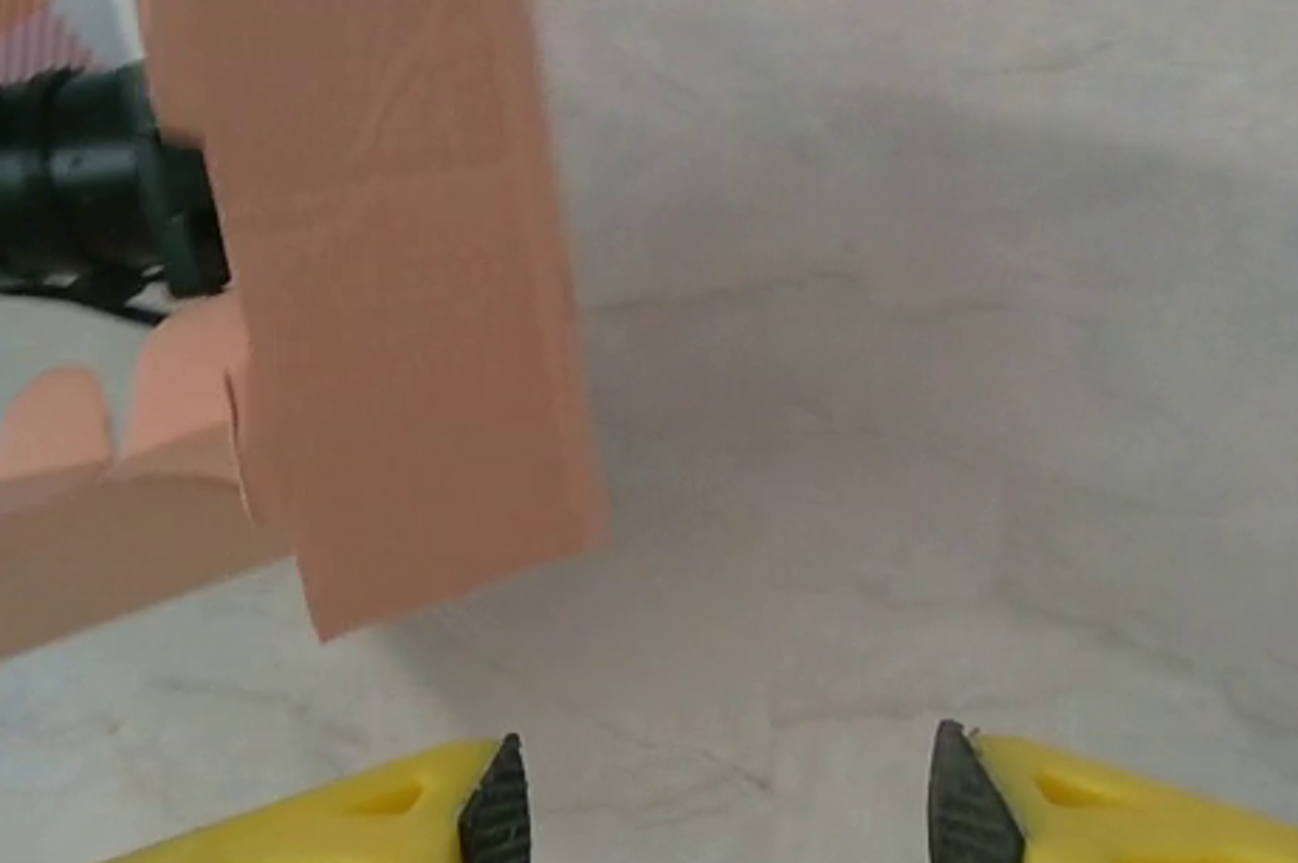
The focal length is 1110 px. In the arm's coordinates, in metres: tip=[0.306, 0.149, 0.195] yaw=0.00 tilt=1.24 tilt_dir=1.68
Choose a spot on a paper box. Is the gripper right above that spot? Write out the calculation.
Paper box: pixel (373, 207)
Where the gripper would land: below the image
Error right in the image ≈ -0.039 m
Error up in the image ≈ 0.069 m
Image right, in the arm's axes = (cos(yaw), sin(yaw)) = (cos(0.00), sin(0.00)) = (1.000, 0.000)
Image up, in the arm's axes = (-sin(yaw), cos(yaw)) = (0.000, 1.000)
Move = error right · image right + error up · image up = -0.039 · (1.000, 0.000) + 0.069 · (0.000, 1.000) = (-0.039, 0.069) m
Goal = tip + move = (0.306, 0.149) + (-0.039, 0.069) = (0.267, 0.218) m
Distance to move = √((-0.039)² + 0.069²) = 0.079 m
Lined up (within 0.02 m)? 0.079 ≥ 0.02, so no
